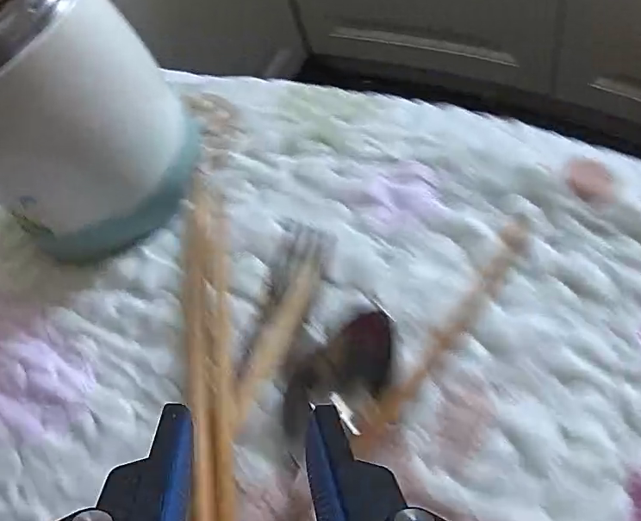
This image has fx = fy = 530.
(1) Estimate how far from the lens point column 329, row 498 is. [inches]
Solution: ~4 in.
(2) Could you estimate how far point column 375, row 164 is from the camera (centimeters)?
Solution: ~23 cm.
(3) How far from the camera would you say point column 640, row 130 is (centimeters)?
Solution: ~77 cm.
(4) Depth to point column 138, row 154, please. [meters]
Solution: ~0.22 m.
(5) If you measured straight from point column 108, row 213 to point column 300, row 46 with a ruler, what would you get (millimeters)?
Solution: ~828 mm.
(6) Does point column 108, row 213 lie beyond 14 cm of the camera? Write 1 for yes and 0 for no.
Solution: 1
